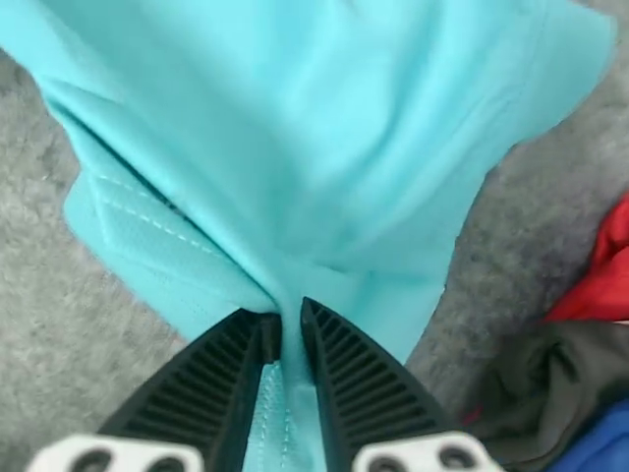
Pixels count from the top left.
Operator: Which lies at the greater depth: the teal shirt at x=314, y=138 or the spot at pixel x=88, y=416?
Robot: Of the teal shirt at x=314, y=138 and the spot at pixel x=88, y=416, the more remote from the camera is the spot at pixel x=88, y=416.
